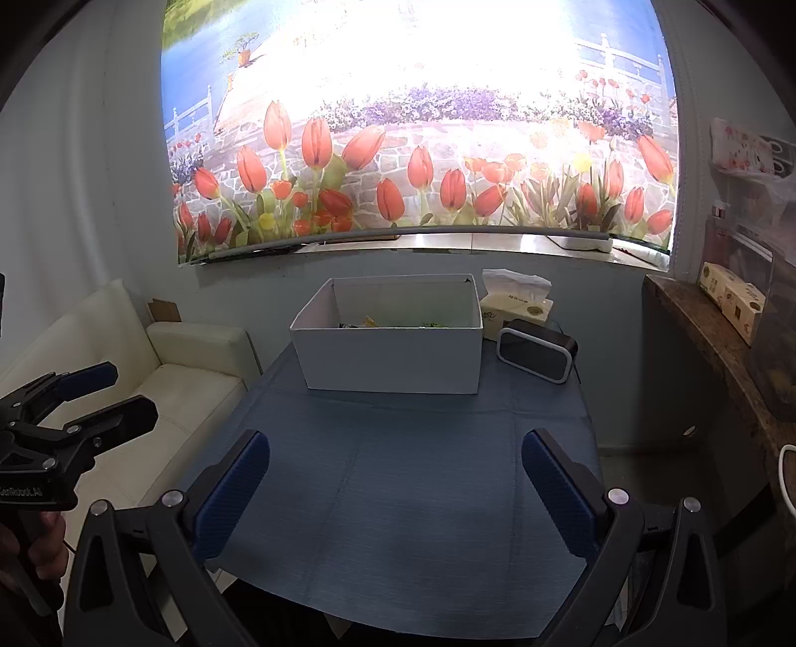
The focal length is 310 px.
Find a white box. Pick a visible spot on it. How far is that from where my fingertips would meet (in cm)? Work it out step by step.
Where the fingertips would meet: pixel (395, 428), depth: about 12.9 cm
White box: pixel (399, 356), depth: about 44.4 cm
Ahead = object depth - fingertip depth = 44.4 - 12.9 = 31.5 cm
Right of the fingertips: about 0.9 cm
Down from the fingertips: about -1.9 cm
Straight-line distance = sqrt(ahead^2 + right^2 + down^2) = sqrt(31.5^2 + 0.9^2 + (-1.9)^2) = 31.6 cm
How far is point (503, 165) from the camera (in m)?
0.553
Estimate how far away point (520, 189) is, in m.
0.576
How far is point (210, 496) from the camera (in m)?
0.065
